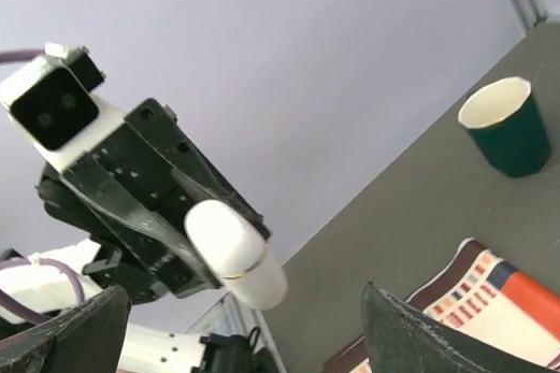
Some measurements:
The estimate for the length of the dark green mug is 128 mm.
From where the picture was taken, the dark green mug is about 535 mm away.
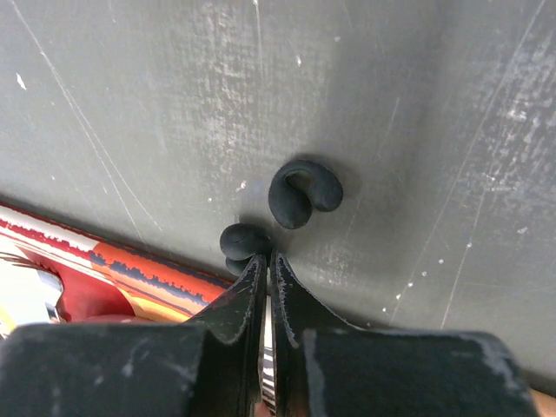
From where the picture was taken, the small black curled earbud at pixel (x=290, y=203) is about 120 mm away.
